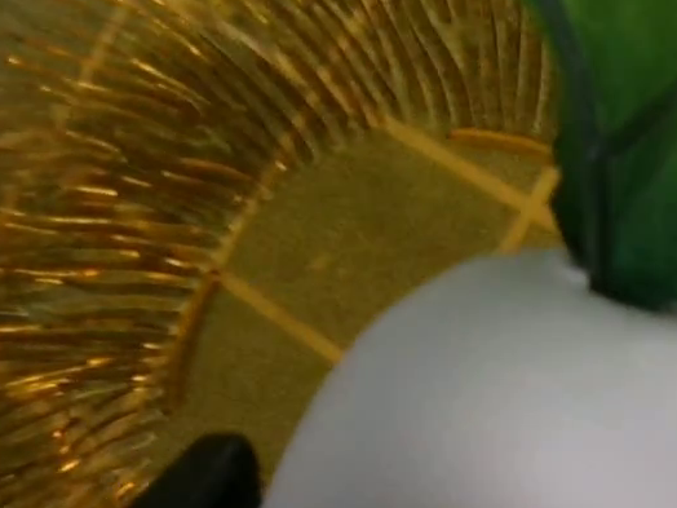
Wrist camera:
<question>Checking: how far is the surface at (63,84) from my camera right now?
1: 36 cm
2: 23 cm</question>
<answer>2</answer>
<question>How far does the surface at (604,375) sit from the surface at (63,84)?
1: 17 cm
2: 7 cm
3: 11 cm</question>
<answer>1</answer>
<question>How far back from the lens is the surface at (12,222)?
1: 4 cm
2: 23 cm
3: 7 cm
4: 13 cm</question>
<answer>2</answer>
